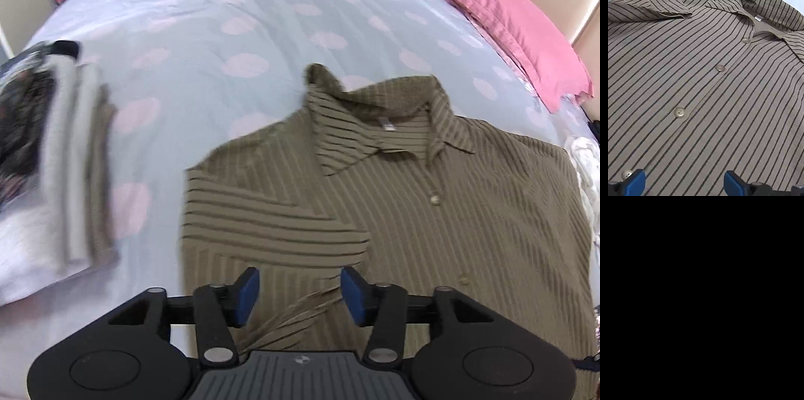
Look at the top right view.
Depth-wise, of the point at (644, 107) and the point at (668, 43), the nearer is the point at (644, 107).
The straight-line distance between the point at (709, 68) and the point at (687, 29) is 0.10m.
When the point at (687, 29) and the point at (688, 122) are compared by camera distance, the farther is the point at (687, 29).
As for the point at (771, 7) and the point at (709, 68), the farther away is the point at (771, 7).
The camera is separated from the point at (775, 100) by 0.29m.
